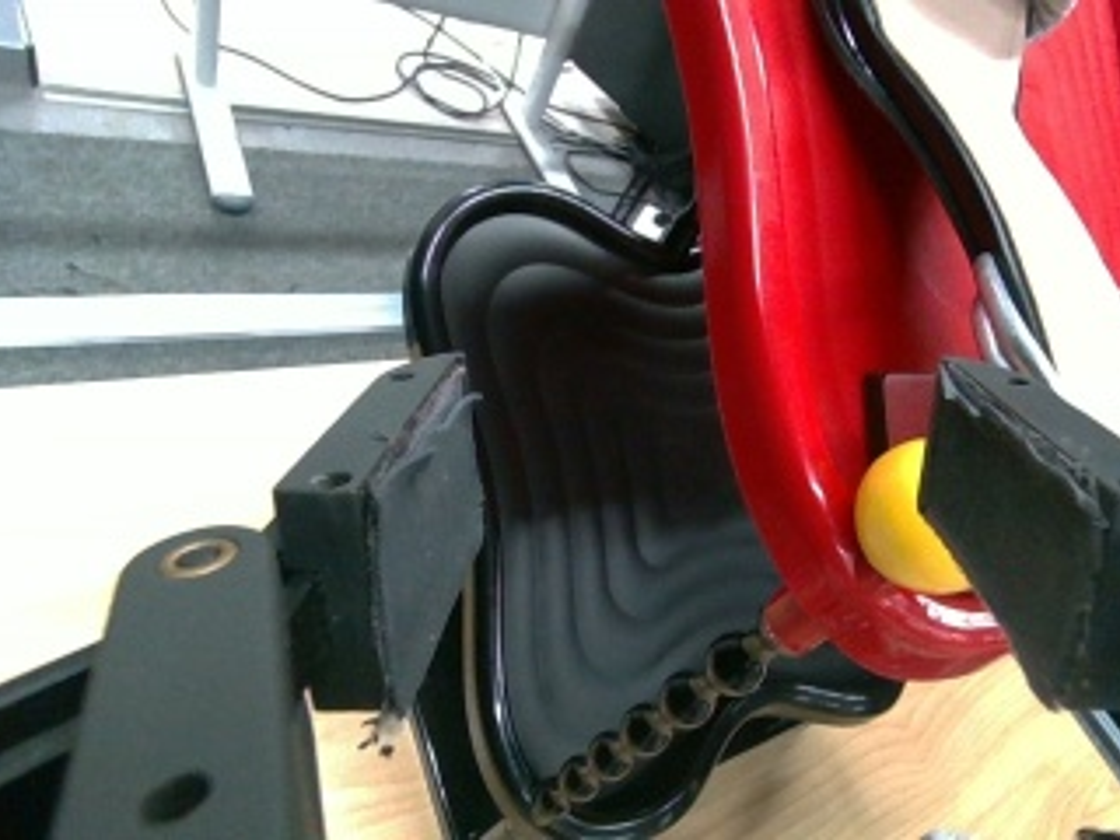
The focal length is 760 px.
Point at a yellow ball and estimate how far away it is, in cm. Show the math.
Pixel: (904, 551)
Opposite edges: (882, 457), (922, 588)
Size in the image = √((922 − 882)² + (588 − 457)²) = 137 px
Actual size ≈ 2.7 cm
Distance = focal length × actual size ÷ size in the image = 760 × 2.7 ÷ 137 = 15.0 cm
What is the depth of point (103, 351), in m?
1.115
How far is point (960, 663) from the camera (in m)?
0.181
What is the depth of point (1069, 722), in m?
0.643
